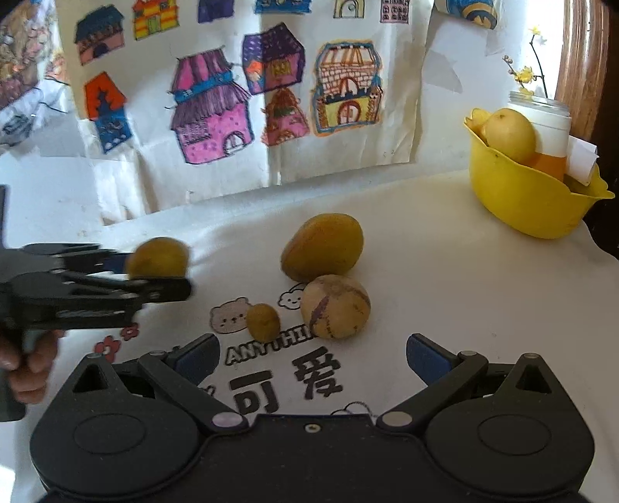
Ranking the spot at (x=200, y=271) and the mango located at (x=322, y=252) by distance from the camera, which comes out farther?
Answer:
The spot at (x=200, y=271)
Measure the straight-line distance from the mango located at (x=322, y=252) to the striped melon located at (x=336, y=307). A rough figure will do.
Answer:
About 5 centimeters
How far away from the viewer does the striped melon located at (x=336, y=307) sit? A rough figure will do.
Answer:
About 19 centimeters
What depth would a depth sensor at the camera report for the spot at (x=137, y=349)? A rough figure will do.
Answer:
About 21 centimeters
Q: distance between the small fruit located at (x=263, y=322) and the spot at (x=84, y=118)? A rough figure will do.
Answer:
About 26 centimeters
